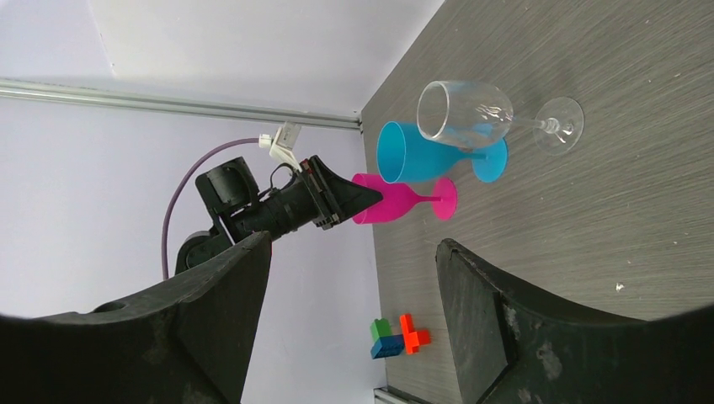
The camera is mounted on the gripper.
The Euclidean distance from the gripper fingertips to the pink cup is 43.4 cm.
